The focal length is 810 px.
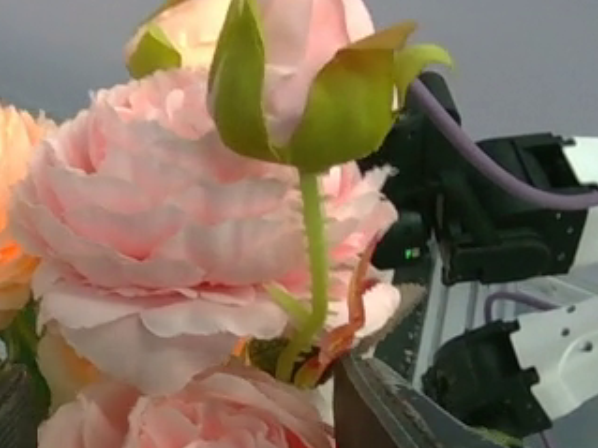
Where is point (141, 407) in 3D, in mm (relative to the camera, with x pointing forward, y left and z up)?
(123, 25, -29)

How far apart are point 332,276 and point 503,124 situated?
746 millimetres

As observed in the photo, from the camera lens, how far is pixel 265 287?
4.94 inches

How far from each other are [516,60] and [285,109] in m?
0.729

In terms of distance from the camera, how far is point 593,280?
0.829 meters

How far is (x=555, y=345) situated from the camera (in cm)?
59.4

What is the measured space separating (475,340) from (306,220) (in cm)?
52.6

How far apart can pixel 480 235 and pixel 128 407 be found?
0.366 metres

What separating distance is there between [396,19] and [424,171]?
0.387 metres

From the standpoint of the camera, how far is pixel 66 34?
0.905 meters

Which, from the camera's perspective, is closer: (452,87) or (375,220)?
(375,220)

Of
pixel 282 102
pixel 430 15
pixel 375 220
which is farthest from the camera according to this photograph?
pixel 430 15

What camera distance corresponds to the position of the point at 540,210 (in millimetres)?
466

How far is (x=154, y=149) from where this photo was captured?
123mm

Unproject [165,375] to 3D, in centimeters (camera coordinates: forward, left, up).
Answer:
(12.2, 2.1, -2.3)

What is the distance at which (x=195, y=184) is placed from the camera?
0.399ft

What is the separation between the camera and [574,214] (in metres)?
0.471

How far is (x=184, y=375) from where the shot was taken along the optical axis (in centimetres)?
12.2

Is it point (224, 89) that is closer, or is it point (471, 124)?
point (224, 89)

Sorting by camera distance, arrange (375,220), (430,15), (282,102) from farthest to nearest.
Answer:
1. (430,15)
2. (375,220)
3. (282,102)

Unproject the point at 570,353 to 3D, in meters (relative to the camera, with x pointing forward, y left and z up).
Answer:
(0.587, -0.187, -0.091)

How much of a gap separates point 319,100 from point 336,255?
0.092 feet

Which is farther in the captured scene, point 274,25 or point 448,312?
point 448,312
